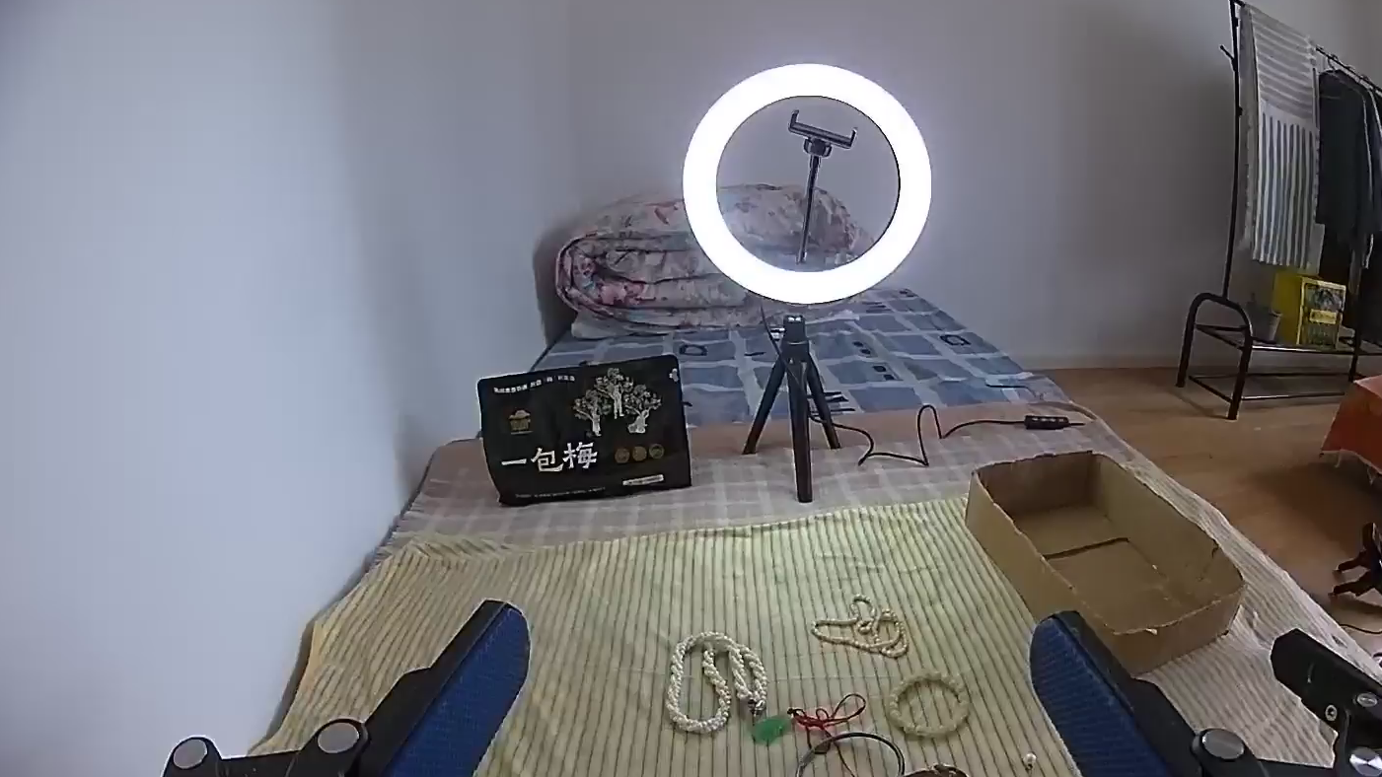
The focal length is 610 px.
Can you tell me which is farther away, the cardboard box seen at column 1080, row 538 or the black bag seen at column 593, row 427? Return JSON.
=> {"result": "black bag"}
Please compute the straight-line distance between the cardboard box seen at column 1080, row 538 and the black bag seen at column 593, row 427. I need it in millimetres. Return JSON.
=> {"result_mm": 529}
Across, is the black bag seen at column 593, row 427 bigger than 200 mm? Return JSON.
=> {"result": false}
